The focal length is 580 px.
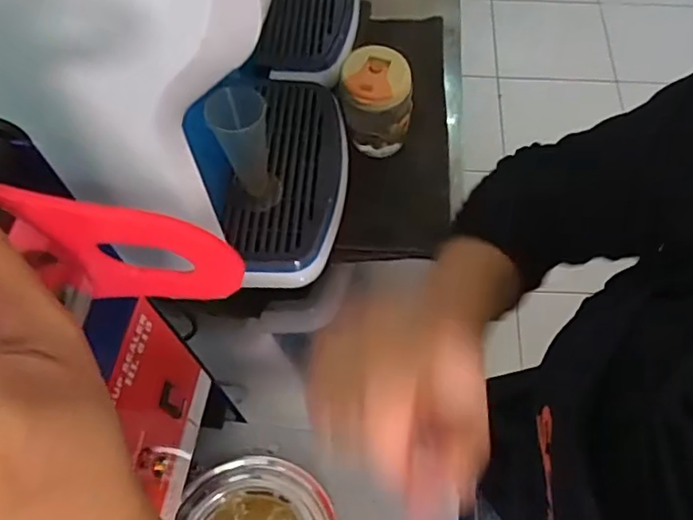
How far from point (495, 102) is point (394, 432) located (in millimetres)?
1782

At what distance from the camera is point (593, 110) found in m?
1.871

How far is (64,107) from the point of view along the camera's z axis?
0.339 metres

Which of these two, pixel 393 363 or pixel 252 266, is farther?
pixel 252 266

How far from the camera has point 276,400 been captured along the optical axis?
0.730 meters

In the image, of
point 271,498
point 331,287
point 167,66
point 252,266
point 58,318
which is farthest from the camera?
point 331,287

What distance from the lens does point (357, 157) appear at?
0.708m

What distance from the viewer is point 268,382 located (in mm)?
727

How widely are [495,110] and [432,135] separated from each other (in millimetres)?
1203

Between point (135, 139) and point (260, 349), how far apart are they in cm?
39.7

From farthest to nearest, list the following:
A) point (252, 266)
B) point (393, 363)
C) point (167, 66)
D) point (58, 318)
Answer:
point (252, 266) > point (167, 66) > point (393, 363) > point (58, 318)

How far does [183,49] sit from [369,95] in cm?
32.6

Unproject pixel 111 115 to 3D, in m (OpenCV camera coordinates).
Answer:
(-0.136, -0.084, 0.349)

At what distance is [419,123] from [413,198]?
0.122 meters

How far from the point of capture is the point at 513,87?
5.996 ft

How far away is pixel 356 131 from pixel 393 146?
52 millimetres

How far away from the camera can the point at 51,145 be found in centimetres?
36.8

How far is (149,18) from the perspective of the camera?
0.959ft

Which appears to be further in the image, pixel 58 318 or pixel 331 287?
pixel 331 287

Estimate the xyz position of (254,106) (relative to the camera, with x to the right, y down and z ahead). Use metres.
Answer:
(-0.082, -0.138, 0.531)

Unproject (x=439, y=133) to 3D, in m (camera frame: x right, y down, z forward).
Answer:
(0.116, -0.158, 0.721)

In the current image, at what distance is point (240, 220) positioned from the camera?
1.889 feet

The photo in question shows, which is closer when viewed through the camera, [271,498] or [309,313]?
[271,498]
